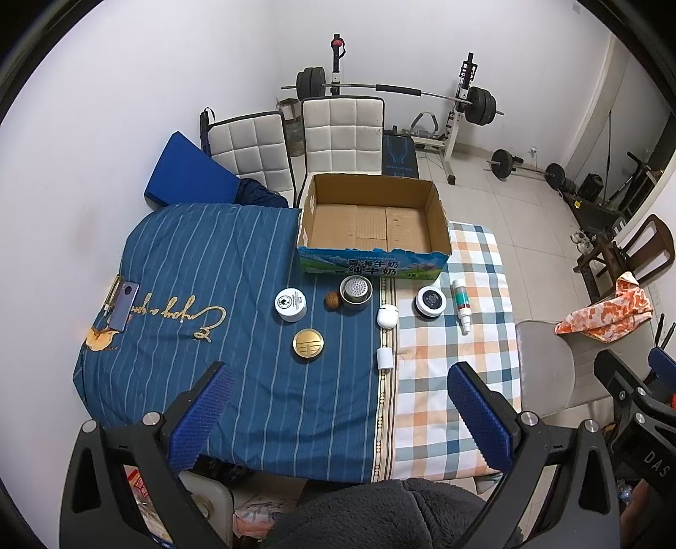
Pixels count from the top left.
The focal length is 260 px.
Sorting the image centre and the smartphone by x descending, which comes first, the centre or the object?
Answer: the centre
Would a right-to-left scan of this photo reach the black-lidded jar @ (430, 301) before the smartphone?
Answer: yes
